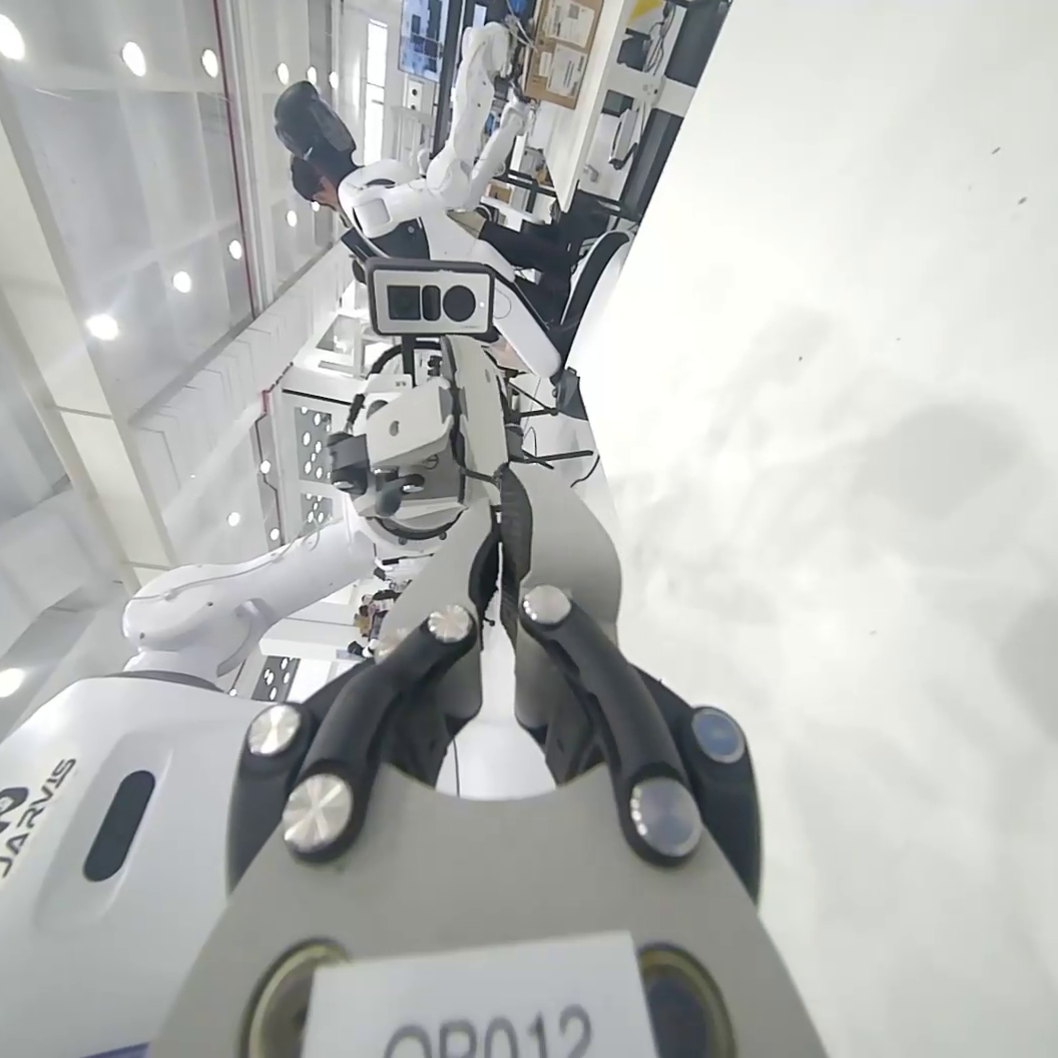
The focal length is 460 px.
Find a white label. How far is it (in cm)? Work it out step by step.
Position in the image: (573, 997)
Edges: (311, 995), (643, 995)
Size in pixels = 643 - 311 = 332 px
Physical size ~ 3.2 cm
Distance = focal length * physical size / size in pixels = 460 * 3.2 / 332 = 4.4 cm
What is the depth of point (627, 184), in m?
2.13
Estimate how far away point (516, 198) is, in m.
2.19
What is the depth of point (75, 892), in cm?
29.0
